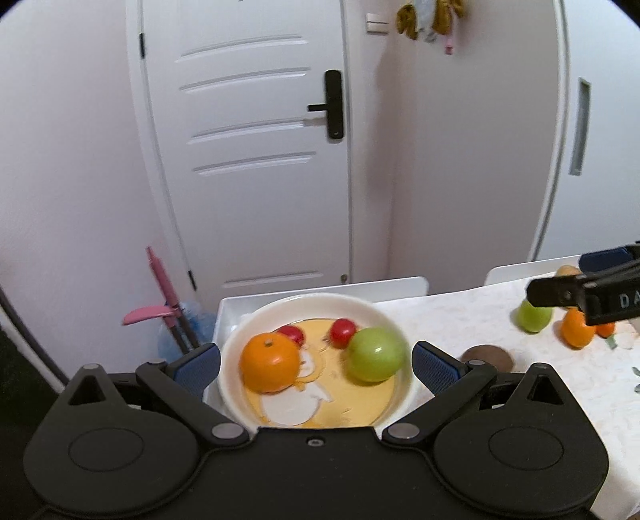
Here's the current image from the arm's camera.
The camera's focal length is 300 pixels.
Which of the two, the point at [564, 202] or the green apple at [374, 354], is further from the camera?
The point at [564, 202].
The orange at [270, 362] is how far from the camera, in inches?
10.3 in.
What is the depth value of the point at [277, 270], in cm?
137.3 cm.
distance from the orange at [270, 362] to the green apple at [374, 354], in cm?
9.5 cm.
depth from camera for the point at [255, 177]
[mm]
1110 mm.
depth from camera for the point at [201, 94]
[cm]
89.3 cm.
